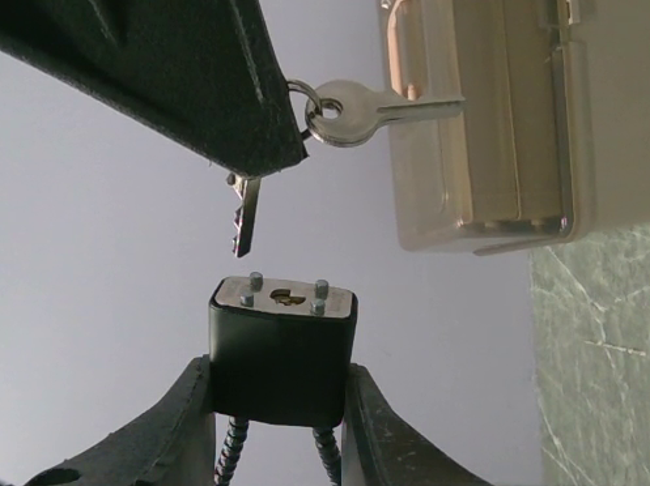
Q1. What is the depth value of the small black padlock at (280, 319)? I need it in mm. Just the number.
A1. 124

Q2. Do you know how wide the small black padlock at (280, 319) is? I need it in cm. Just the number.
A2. 3.2

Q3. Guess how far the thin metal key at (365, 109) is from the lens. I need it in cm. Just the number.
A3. 11.3

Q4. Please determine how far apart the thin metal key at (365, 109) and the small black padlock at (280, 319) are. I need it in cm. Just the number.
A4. 4.7

